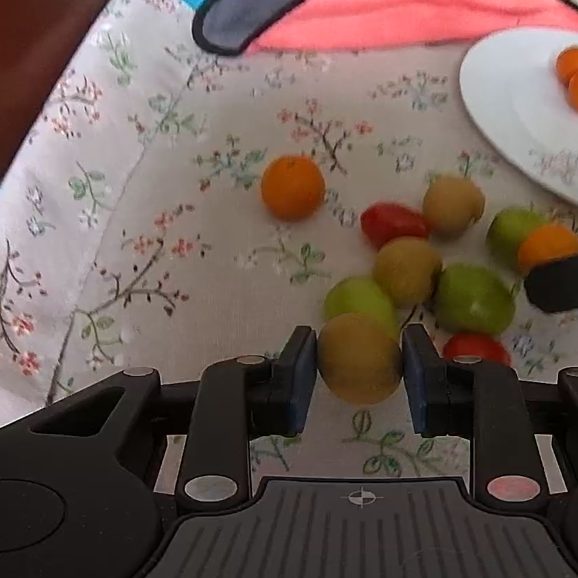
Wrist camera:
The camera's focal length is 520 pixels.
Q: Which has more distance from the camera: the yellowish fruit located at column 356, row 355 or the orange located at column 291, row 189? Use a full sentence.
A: As for the orange located at column 291, row 189 and the yellowish fruit located at column 356, row 355, the farther away is the orange.
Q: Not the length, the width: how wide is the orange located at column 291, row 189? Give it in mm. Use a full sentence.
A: The width across the orange located at column 291, row 189 works out to 29 millimetres.
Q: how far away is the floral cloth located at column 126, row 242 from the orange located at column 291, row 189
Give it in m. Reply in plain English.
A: Straight-line distance, the orange located at column 291, row 189 to the floral cloth located at column 126, row 242: 0.083 metres.
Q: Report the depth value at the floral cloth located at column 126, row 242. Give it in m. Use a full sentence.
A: The camera sees the floral cloth located at column 126, row 242 at a depth of 0.225 metres.
